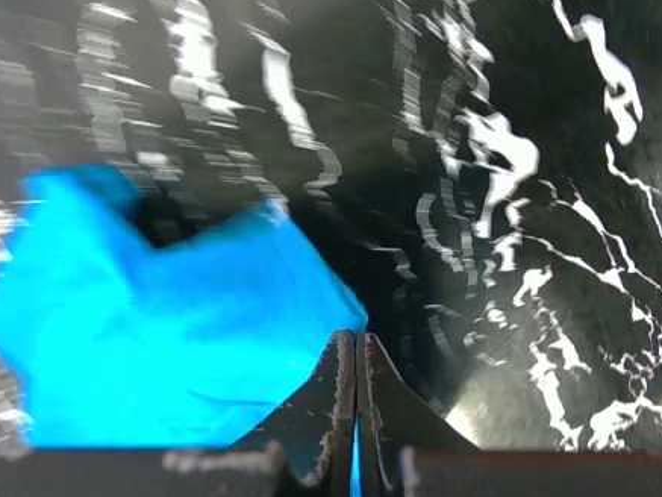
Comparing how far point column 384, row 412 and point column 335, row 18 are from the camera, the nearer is point column 384, row 412.
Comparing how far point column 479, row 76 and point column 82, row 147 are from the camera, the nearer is point column 479, row 76.
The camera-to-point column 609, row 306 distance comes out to 26 cm.
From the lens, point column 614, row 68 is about 24 cm away.
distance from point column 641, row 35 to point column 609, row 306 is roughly 12 cm
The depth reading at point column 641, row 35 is 23 cm.
